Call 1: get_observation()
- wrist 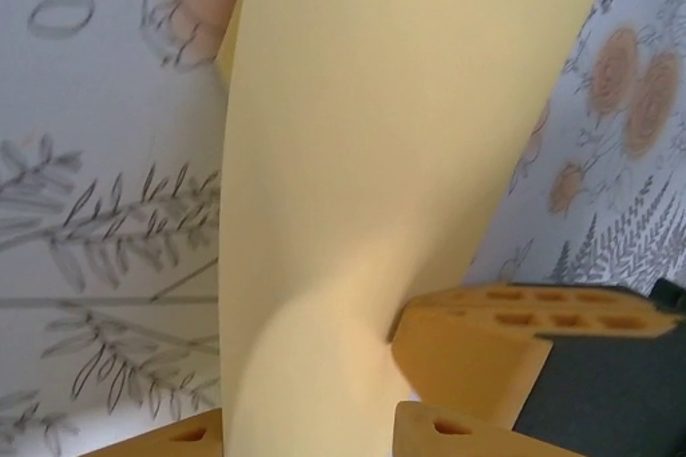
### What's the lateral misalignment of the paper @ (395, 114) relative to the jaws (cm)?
1.6 to the right

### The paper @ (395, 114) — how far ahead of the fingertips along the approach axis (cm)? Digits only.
4.5

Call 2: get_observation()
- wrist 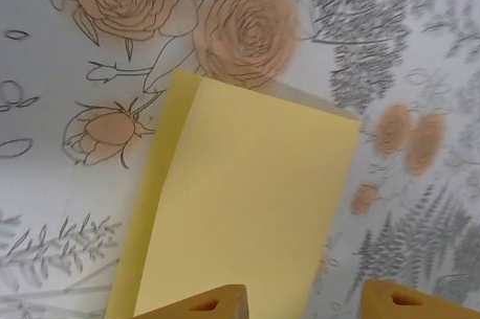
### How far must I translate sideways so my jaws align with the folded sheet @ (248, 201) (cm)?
1.9 to the left

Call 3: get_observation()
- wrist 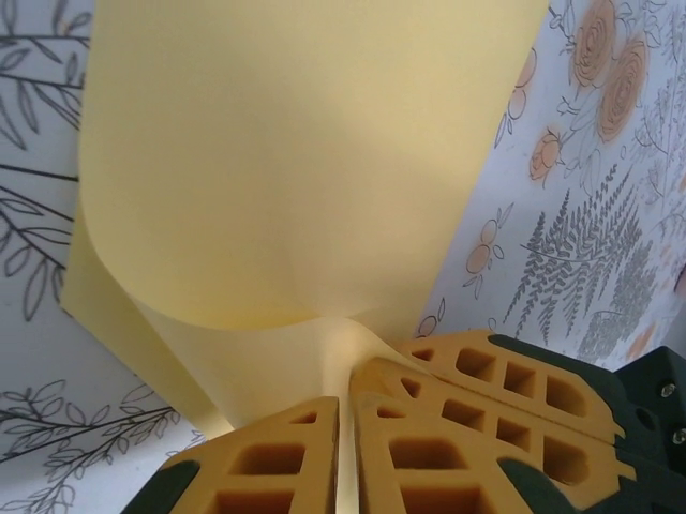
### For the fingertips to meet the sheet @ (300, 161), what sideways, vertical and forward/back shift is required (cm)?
1.0 to the left; 5.3 up; 1.6 forward

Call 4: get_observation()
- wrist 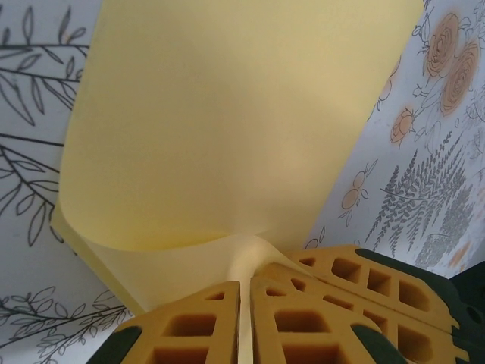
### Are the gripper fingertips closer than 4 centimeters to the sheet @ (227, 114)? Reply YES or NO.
NO

